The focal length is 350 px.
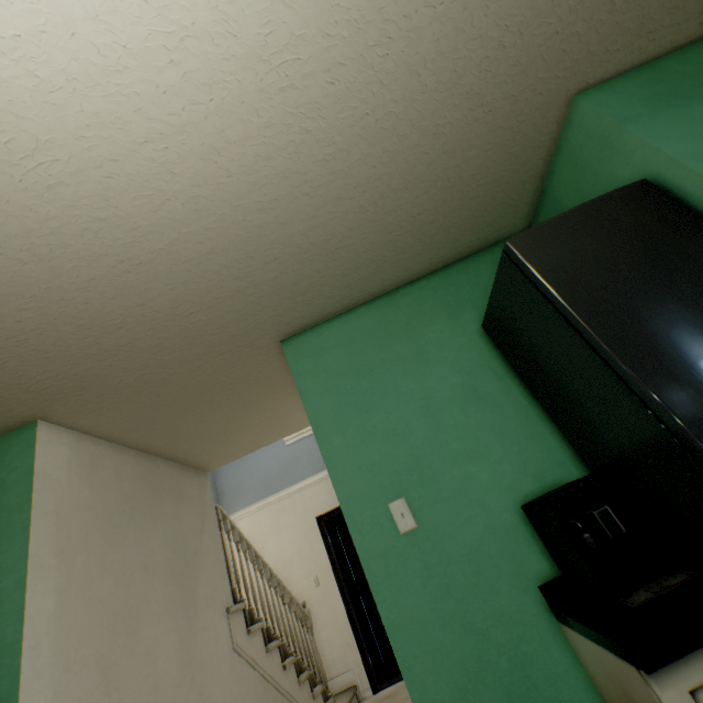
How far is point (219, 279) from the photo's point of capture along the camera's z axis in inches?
61.1

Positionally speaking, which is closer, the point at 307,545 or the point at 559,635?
the point at 559,635

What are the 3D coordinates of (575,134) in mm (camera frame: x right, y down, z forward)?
(1002, -973, 1576)

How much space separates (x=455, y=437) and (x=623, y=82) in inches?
66.5

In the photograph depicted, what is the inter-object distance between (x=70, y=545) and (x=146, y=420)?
2.36ft

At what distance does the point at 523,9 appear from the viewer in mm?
1158

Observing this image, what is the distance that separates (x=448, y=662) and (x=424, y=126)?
201 cm

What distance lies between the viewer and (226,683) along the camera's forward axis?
2.28 metres

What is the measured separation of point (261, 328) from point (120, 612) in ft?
5.25

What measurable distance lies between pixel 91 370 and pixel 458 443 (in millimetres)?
1779

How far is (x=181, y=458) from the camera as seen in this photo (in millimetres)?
2811

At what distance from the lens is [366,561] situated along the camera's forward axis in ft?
4.85

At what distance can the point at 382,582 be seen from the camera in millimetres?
1435

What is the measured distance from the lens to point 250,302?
174 cm

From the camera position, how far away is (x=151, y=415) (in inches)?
85.7

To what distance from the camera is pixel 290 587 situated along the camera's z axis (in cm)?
504

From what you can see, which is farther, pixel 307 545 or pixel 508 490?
pixel 307 545

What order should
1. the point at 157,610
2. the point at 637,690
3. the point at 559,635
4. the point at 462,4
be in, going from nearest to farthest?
the point at 637,690 < the point at 462,4 < the point at 559,635 < the point at 157,610

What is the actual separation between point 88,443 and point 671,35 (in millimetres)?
3463

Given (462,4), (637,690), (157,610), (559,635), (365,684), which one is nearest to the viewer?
(637,690)

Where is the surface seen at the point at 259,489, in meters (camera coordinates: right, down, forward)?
(-1.51, 2.26, 5.77)

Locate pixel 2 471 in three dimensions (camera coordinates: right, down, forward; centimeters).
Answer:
(-169, 58, 170)
